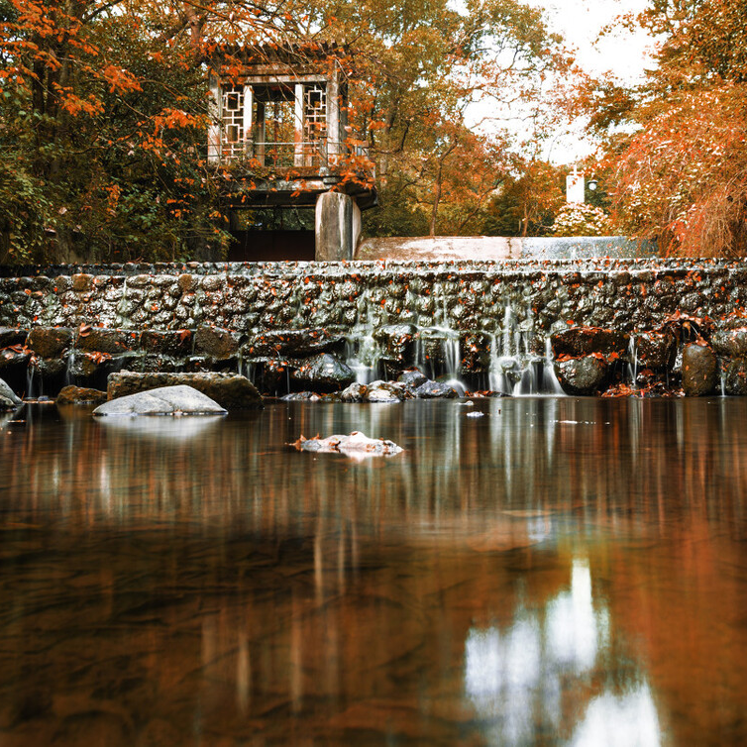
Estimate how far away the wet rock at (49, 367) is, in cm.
720.7
